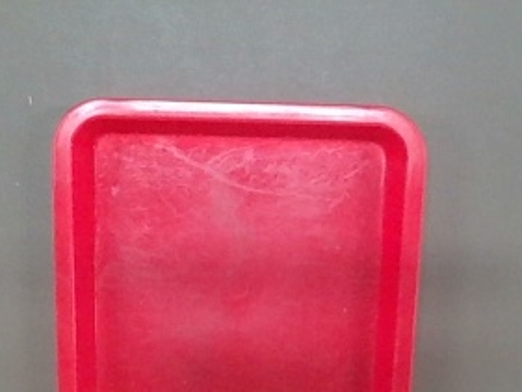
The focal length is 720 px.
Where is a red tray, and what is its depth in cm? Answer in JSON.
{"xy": [231, 311], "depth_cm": 55.6}
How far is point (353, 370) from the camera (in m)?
0.565
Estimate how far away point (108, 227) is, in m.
0.545
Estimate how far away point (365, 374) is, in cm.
56.5
